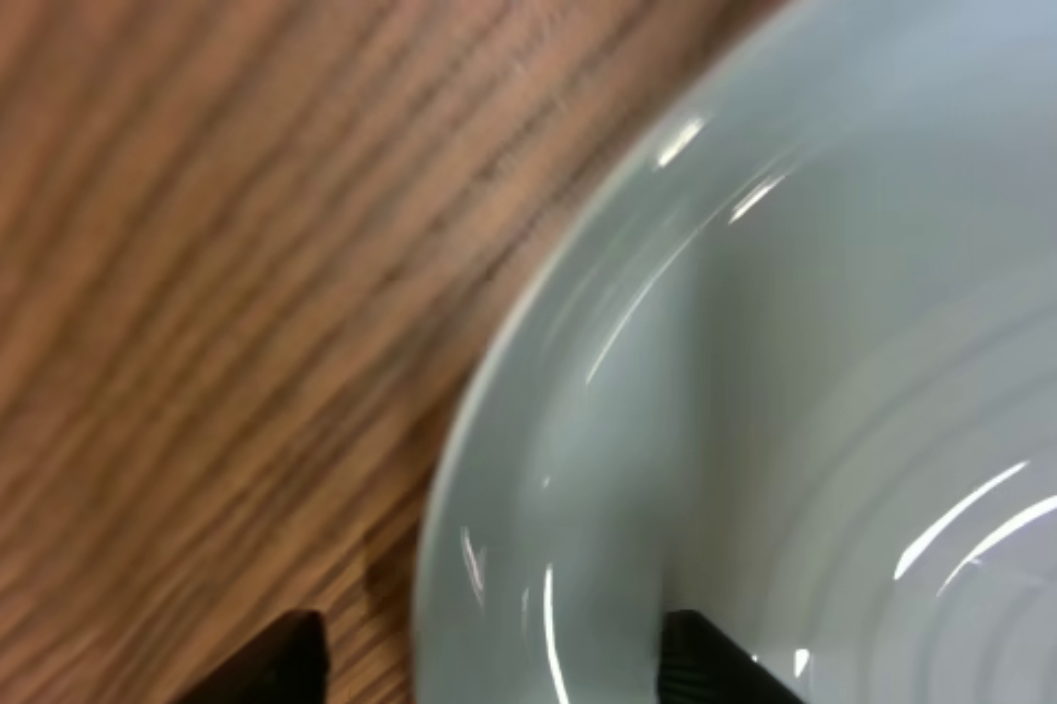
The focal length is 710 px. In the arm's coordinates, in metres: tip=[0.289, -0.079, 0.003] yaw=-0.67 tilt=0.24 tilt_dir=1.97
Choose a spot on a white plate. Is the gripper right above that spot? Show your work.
White plate: pixel (821, 430)
Spot straight below the gripper: (490, 620)
Gap right in the image ≈ 0.039 m
Gap up in the image ≈ 0.032 m
Image right, in the arm's axes = (cos(yaw), sin(yaw)) = (cos(-0.67), sin(-0.67)) = (0.784, -0.621)
Image up, in the arm's axes = (-sin(yaw), cos(yaw)) = (0.621, 0.784)
Move = gap right · image right + gap up · image up = 0.039 · (0.784, -0.621) + 0.032 · (0.621, 0.784) = (0.050, 0.001) m
New position = tip + move = (0.289, -0.079) + (0.050, 0.001) = (0.339, -0.078) m
Length of the move = √(0.050² + 0.001²) = 0.050 m
Lined up (within 0.02 m)? 0.050 ≥ 0.02, so no
